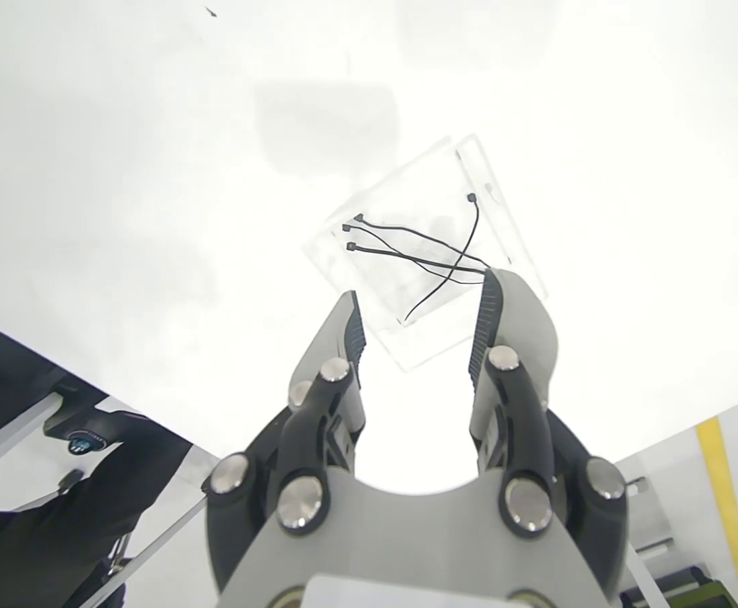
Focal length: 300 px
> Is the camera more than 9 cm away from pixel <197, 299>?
Yes.
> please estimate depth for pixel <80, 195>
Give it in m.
0.184 m.
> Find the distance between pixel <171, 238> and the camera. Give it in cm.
19.2 cm.
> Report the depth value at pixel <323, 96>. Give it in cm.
14.8 cm.
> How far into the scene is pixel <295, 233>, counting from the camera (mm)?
184 mm.
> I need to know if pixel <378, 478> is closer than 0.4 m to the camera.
Yes.
